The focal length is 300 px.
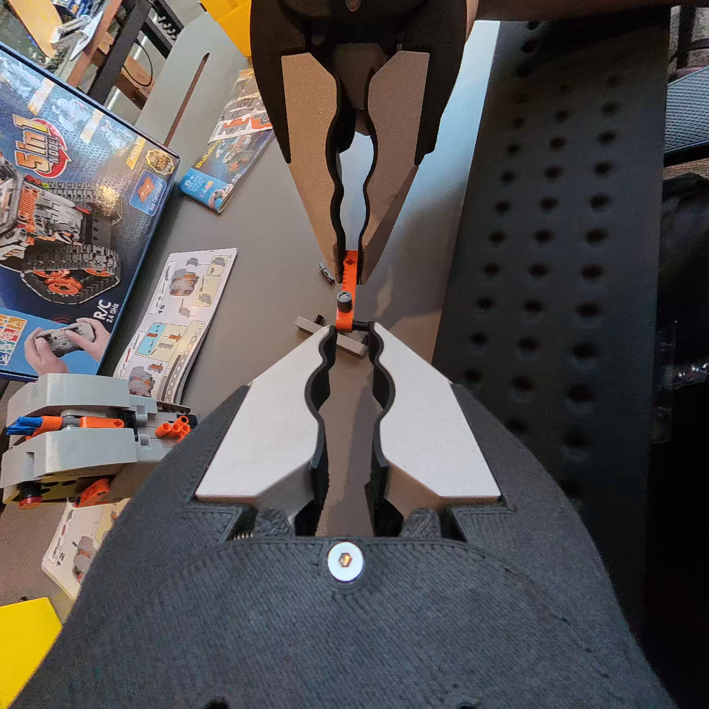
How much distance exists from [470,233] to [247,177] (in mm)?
296

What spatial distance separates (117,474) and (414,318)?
8.51 inches

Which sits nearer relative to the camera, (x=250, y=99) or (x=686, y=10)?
(x=250, y=99)

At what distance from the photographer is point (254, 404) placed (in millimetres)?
88

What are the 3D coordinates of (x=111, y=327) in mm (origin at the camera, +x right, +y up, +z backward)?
(-280, 31, -343)

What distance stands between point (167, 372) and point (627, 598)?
353 mm

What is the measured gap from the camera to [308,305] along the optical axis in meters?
0.257

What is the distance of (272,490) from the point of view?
0.065 meters

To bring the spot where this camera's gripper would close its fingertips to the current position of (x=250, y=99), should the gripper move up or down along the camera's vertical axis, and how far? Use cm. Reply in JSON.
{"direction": "up", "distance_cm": 33.5}

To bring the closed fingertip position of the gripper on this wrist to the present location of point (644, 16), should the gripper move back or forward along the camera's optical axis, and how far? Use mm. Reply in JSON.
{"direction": "forward", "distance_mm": 28}

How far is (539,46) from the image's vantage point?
0.204 m

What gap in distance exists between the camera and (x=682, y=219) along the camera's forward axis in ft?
0.836

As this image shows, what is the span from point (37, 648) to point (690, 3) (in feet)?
2.126

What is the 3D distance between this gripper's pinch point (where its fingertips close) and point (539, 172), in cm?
14.8

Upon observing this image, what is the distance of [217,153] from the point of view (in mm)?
403

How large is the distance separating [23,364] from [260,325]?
0.813ft

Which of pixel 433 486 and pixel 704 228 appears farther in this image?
pixel 704 228

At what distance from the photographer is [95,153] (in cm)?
34.1

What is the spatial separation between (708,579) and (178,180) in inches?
24.60

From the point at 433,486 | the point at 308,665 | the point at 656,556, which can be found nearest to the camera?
the point at 308,665

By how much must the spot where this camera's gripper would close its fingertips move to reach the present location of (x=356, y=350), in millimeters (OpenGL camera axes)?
(2, -11, -61)

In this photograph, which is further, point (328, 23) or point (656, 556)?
point (656, 556)

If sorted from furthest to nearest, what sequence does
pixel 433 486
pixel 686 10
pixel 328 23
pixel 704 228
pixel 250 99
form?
pixel 686 10 > pixel 250 99 > pixel 704 228 > pixel 328 23 > pixel 433 486

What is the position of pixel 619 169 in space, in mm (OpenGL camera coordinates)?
(143, 100, -161)

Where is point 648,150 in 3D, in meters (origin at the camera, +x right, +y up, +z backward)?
(0.156, 0.108, -0.158)

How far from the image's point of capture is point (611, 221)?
155 millimetres

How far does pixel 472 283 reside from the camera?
0.580ft
